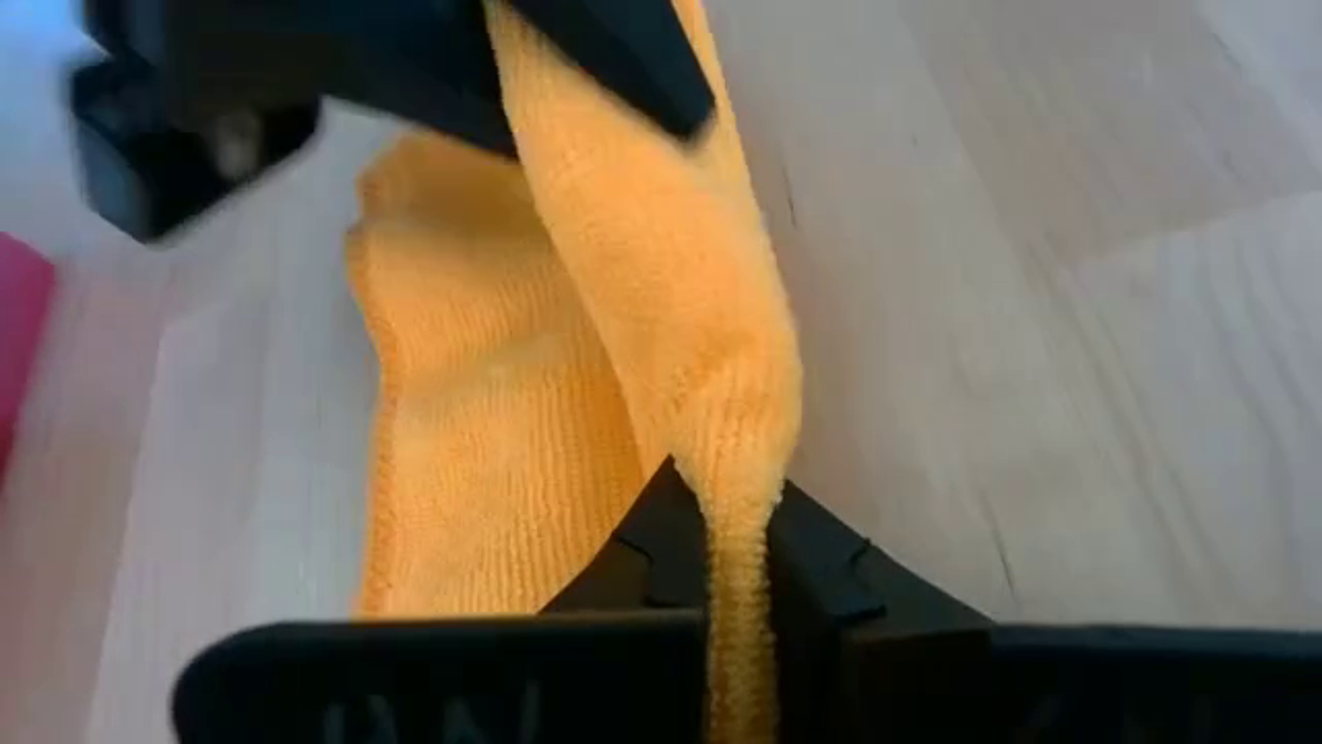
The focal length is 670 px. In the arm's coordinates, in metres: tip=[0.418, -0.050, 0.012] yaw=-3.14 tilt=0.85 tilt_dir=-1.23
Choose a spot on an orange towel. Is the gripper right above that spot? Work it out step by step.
Orange towel: pixel (738, 515)
Where the gripper would land: (755, 518)
Error right in the image: about 0.007 m, after correcting for the viewing angle (in raw pixels, the point is left of the landing spot)
Error up in the image: about -0.010 m
Image right, in the arm's axes = (cos(yaw), sin(yaw)) = (cos(-3.14), sin(-3.14)) = (-1.000, -0.002)
Image up, in the arm's axes = (-sin(yaw), cos(yaw)) = (0.002, -1.000)
Move = error right * image right + error up * image up = 0.007 * (-1.000, -0.002) + (-0.010) * (0.002, -1.000) = (-0.007, 0.010) m
New position = tip + move = (0.418, -0.050) + (-0.007, 0.010) = (0.411, -0.040) m
Distance to move = sqrt((-0.007)^2 + 0.010^2) = 0.012 m
Lined up (within 0.02 m)? 0.012 < 0.02, so yes
